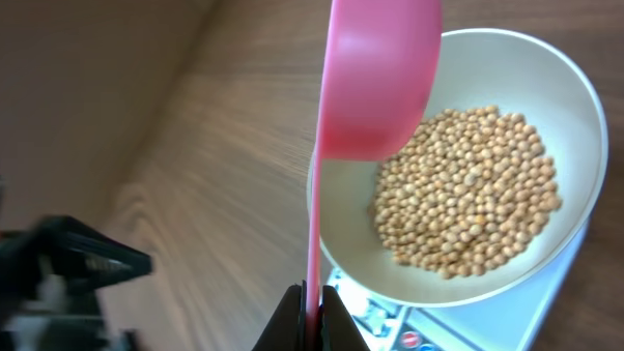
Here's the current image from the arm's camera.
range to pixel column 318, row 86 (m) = 0.45
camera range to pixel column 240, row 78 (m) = 0.60
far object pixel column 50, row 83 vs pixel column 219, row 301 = pixel column 50, row 83
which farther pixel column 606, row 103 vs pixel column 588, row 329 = pixel column 606, row 103
